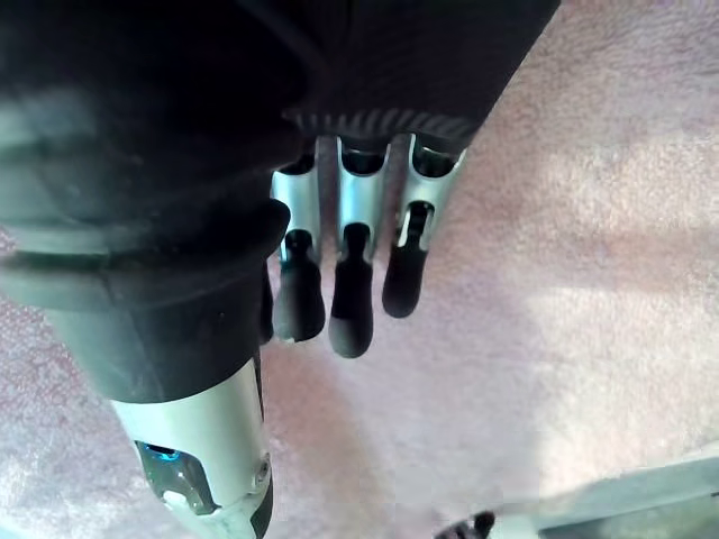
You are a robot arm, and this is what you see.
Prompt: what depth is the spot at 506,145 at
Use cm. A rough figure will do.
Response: 12cm

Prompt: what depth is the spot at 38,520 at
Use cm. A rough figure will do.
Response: 26cm

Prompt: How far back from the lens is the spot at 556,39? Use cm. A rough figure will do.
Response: 10cm

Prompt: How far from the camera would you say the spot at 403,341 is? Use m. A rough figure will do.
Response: 0.17m

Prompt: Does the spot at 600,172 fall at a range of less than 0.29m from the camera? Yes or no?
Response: yes

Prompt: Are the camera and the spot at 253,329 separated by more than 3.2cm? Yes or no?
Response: yes

